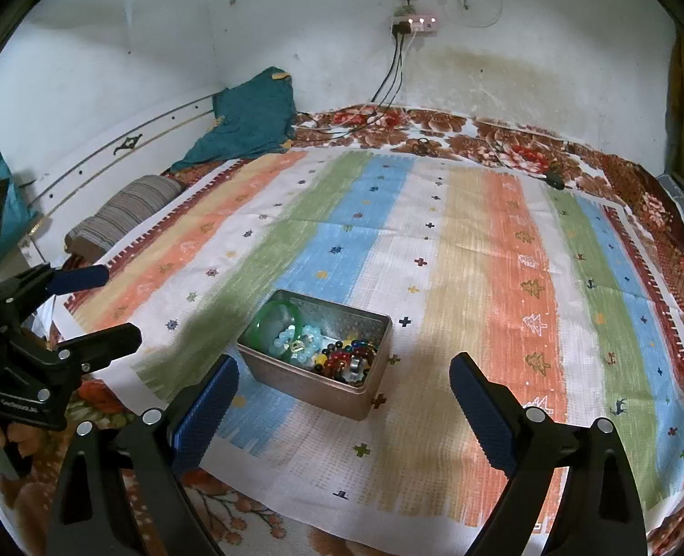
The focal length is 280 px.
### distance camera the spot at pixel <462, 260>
41.8 centimeters.

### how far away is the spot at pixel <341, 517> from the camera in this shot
16.5 centimeters.

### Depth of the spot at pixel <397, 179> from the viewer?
64.1 centimeters.

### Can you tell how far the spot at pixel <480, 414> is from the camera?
8.1 centimeters.

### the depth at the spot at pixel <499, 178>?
63.6 centimeters.

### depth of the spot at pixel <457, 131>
82.6 centimeters.

